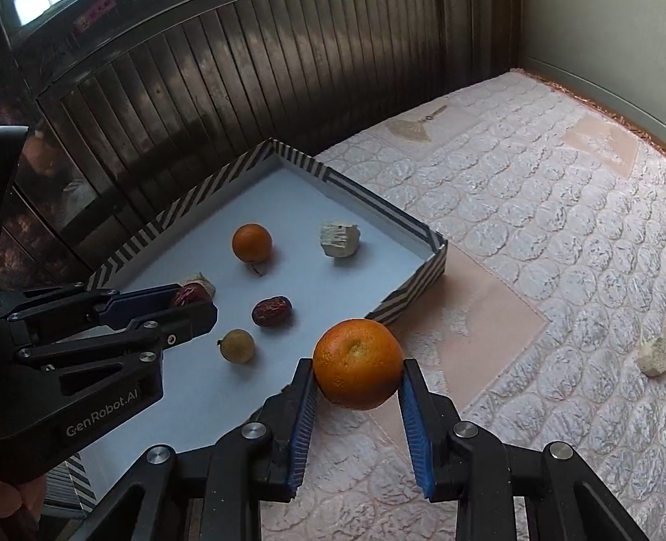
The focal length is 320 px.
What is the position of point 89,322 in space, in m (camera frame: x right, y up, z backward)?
(-0.135, -0.026, -0.138)

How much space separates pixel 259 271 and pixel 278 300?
4.9cm

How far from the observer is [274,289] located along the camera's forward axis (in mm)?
247

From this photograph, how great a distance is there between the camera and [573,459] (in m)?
0.052

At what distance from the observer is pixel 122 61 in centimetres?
23.5

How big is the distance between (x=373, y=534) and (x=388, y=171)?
0.305 m

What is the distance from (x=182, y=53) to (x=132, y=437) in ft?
1.270

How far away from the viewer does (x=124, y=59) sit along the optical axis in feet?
0.772

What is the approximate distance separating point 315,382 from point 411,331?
0.112m

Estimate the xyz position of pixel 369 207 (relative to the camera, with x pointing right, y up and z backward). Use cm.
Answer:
(2.9, 5.1, -25.2)

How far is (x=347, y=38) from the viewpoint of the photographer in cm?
38.6

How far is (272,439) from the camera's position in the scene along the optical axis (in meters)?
0.075

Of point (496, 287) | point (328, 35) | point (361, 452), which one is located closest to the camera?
point (361, 452)

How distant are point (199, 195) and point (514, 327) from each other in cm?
30.4

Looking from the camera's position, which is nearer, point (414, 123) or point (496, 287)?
point (496, 287)

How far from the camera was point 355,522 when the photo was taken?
143 mm

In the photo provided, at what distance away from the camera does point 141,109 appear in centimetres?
28.6

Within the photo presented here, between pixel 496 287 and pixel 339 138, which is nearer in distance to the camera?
pixel 496 287

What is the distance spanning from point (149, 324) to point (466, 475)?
0.137 m

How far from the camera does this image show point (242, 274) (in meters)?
0.263

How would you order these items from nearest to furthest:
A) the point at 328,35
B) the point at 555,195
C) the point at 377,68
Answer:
the point at 555,195 < the point at 328,35 < the point at 377,68

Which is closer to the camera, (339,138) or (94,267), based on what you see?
(94,267)

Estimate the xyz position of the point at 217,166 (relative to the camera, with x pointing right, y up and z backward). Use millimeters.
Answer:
(-156, 142, -399)
